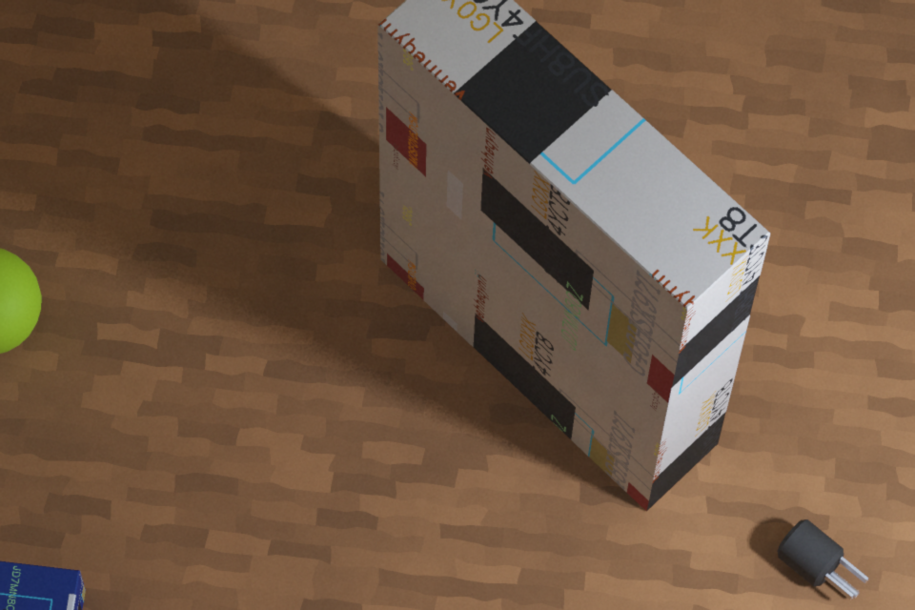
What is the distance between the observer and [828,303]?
196.2 cm

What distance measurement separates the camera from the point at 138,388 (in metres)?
1.94

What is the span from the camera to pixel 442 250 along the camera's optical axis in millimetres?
1867

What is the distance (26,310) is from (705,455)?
0.38 m

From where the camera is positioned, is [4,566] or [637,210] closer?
[637,210]

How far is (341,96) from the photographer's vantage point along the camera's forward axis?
2007mm

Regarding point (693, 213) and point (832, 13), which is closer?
point (693, 213)

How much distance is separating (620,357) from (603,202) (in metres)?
0.13

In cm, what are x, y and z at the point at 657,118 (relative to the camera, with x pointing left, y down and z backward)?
(-11.6, -10.8, -200.5)

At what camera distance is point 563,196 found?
1664mm

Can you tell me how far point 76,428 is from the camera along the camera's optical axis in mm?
1927

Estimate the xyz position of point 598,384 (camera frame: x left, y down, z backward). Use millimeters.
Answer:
(-74, 42, -1823)

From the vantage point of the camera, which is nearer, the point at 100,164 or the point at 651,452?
the point at 651,452

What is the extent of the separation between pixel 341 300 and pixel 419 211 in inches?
4.97

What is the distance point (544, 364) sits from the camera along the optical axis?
1869 mm

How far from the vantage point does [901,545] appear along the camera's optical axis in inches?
75.12

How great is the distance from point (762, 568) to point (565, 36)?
13.44 inches
